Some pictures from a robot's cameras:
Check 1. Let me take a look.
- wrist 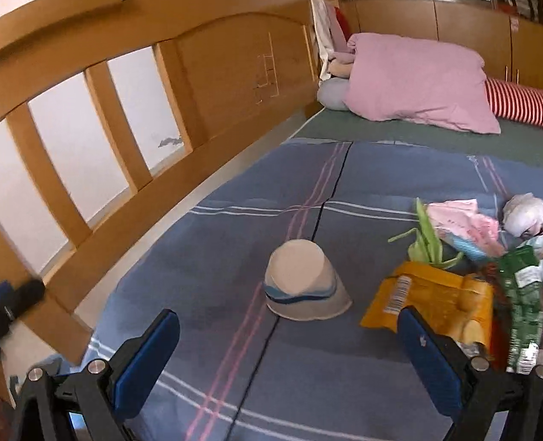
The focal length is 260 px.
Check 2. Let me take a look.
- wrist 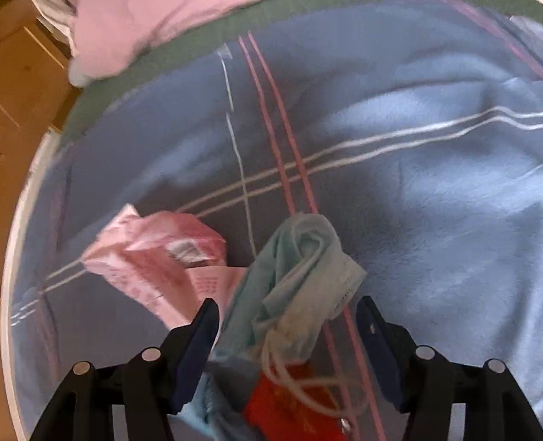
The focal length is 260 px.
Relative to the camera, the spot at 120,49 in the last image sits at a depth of four hundred six millimetres.
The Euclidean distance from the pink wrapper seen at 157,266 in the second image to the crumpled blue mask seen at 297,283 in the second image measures eighty-six millimetres.
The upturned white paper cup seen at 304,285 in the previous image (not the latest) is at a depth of two hundred eleven millimetres.
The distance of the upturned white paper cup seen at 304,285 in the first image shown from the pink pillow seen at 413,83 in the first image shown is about seven hundred thirty-seven millimetres.
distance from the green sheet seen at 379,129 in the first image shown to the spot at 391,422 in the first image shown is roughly six hundred sixty-four millimetres
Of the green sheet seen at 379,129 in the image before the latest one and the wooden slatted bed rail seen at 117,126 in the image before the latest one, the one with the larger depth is the green sheet.
